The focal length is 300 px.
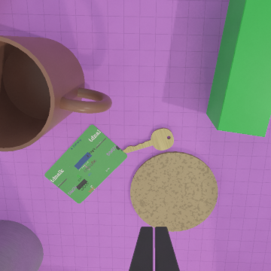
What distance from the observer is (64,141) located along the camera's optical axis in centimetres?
34.0

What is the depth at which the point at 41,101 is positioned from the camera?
0.324 metres

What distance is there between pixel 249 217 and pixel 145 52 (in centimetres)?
22.4

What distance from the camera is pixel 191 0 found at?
0.287 metres

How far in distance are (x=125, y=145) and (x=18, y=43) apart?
0.158 metres

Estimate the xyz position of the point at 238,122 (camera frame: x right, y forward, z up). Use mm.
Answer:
(88, 253, 11)

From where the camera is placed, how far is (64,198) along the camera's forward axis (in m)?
0.360

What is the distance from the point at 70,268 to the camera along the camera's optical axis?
0.390 metres

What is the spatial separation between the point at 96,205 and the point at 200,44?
21.6 centimetres

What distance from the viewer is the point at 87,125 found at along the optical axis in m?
0.332

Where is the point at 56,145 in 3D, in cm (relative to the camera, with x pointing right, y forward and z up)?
(-8.7, 34.1, -1.0)

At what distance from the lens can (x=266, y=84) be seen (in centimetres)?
24.2

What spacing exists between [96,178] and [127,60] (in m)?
0.138

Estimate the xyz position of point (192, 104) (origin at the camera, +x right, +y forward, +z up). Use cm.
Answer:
(6.0, 31.6, 3.3)

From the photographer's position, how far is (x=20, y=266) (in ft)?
1.090

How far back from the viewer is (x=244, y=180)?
0.337 m
